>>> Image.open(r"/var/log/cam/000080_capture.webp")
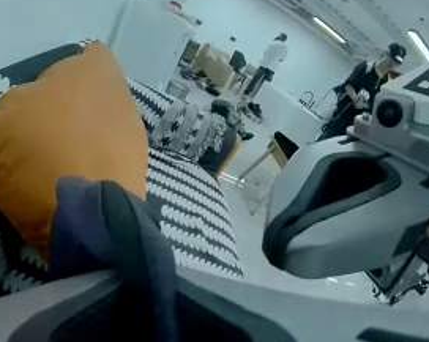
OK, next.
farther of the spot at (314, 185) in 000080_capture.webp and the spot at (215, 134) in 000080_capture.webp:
spot at (215, 134) in 000080_capture.webp
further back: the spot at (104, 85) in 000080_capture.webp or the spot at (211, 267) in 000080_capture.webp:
spot at (211, 267) in 000080_capture.webp
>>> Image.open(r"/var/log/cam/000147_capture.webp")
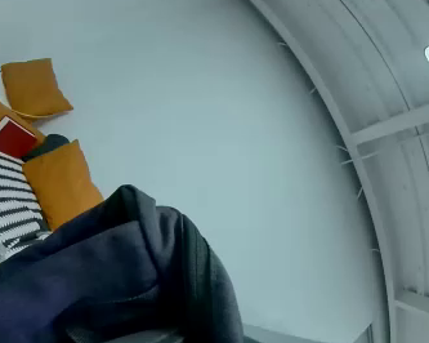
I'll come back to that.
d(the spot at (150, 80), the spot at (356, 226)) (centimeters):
238
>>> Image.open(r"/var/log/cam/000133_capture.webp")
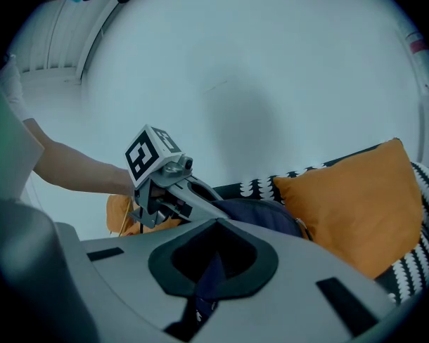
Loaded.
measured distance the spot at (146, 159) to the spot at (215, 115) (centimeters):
32
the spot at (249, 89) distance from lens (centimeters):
28
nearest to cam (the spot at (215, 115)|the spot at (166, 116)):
spot at (215, 115)
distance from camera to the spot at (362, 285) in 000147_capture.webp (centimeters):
171
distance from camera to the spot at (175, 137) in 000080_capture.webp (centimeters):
84
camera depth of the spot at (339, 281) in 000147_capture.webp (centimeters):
161
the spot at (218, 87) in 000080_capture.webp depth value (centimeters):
470
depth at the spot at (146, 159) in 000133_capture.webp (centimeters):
12
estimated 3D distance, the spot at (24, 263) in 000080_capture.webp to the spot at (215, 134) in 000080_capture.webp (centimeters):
72
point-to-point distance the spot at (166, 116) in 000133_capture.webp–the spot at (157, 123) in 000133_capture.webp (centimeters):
8
